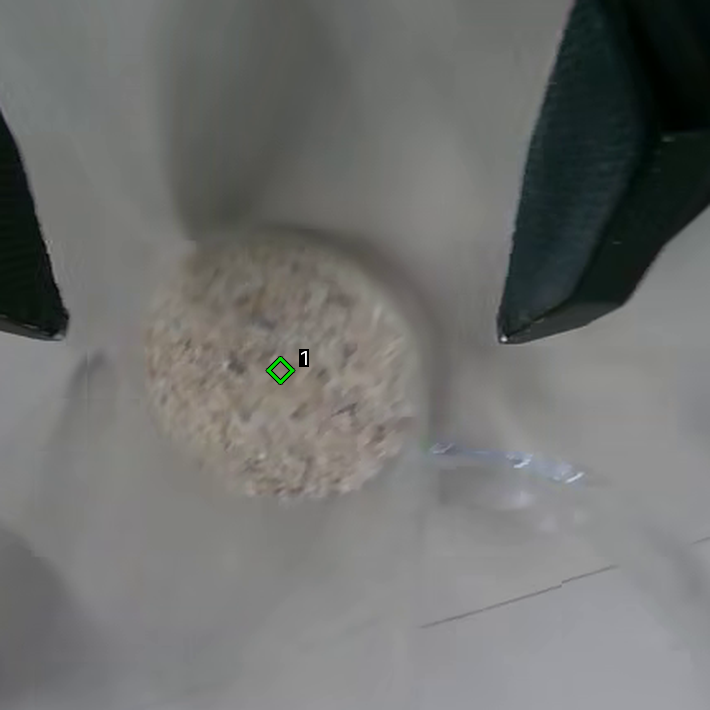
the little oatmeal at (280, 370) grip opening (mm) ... 58
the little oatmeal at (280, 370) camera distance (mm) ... 131
